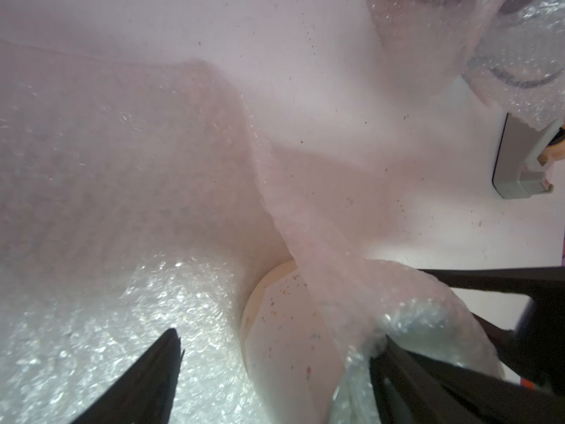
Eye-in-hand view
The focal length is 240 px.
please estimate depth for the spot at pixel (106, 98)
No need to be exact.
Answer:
Looks like 12 centimeters.
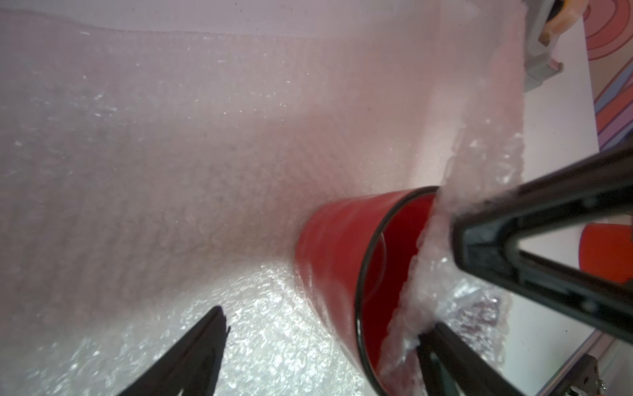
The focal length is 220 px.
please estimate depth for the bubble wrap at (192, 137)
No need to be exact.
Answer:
Looks like 13 centimeters.
